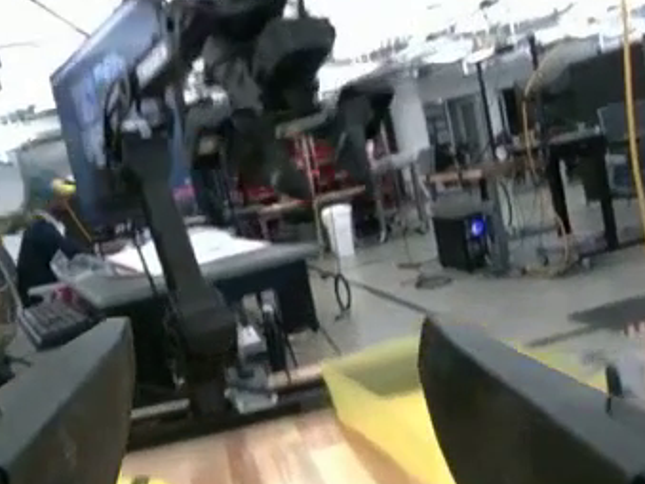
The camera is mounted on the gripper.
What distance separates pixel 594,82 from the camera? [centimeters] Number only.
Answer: 528.9
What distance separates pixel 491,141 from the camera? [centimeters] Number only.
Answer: 539.4
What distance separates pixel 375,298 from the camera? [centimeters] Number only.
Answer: 495.8
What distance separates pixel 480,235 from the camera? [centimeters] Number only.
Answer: 524.5
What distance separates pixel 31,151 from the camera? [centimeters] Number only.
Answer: 427.5
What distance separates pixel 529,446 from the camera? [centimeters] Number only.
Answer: 7.9
